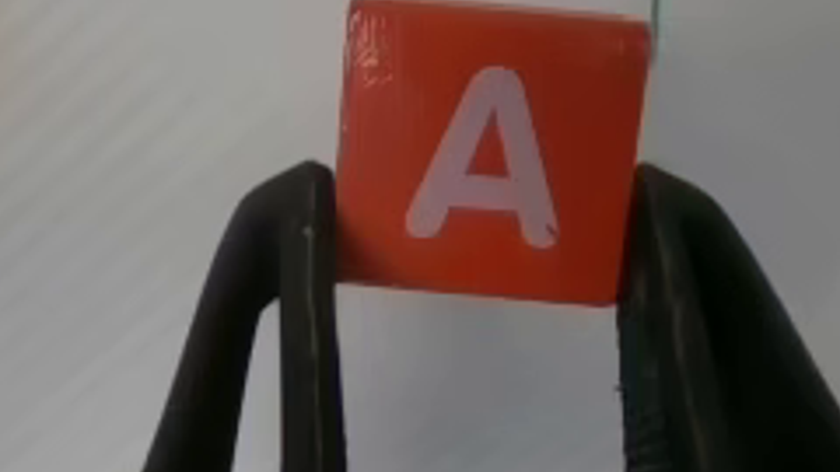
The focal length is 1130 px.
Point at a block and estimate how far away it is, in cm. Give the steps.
Position in the image: (488, 117)
Endpoints: (341, 136), (633, 163)
Apparent span = √((633 - 341)² + (163 - 136)²) = 293 px
True span ≈ 2.9 cm
Depth = focal length × true span / apparent span = 1130 × 2.9 / 293 = 11.2 cm
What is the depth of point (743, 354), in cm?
9.5
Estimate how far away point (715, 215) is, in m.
0.11
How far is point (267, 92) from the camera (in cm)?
16.9
